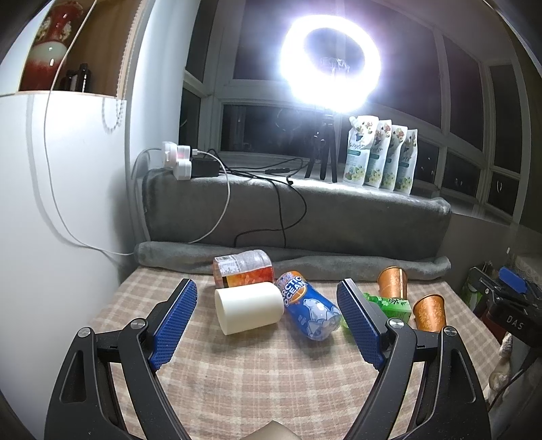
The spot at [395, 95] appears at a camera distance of ninety-seven centimetres.
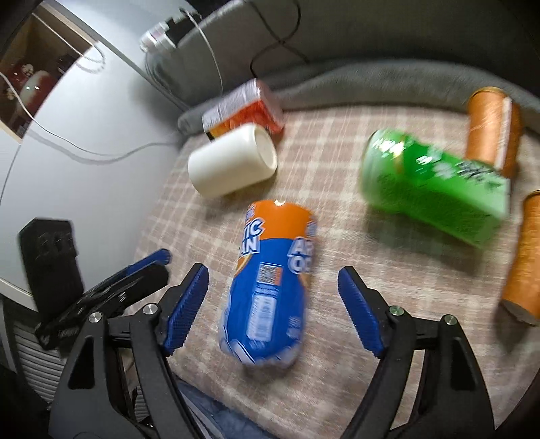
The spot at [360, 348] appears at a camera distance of thirteen centimetres.
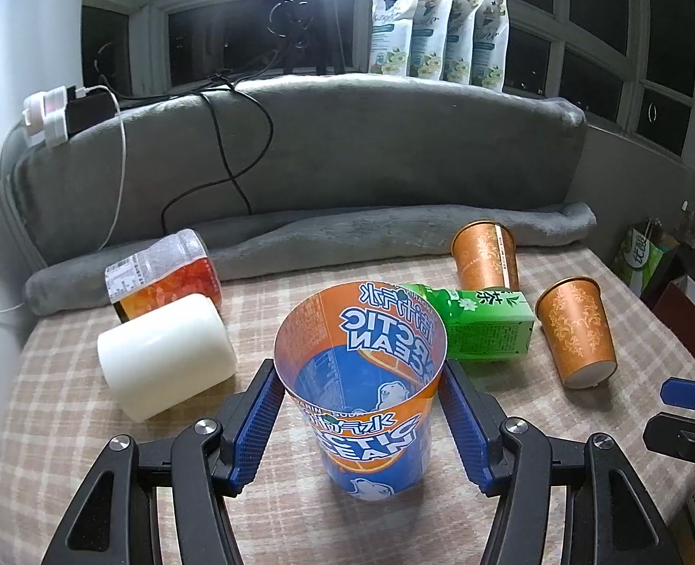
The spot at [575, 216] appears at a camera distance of thirty-eight centimetres.
